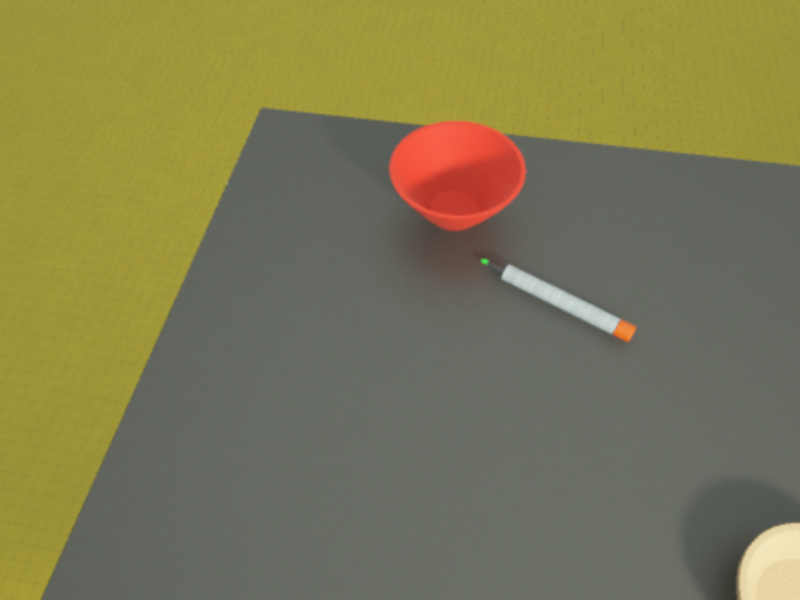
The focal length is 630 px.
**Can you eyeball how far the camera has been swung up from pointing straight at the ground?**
~33 degrees

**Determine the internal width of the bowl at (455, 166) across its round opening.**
~10.2 cm

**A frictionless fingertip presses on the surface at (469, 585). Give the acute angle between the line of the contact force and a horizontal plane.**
~90 degrees

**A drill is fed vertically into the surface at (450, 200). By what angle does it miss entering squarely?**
~0 degrees

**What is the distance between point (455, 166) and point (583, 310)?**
~17.0 cm

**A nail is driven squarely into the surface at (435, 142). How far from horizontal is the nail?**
~29 degrees

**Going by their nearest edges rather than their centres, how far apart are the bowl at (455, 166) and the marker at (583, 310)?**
~2.9 cm

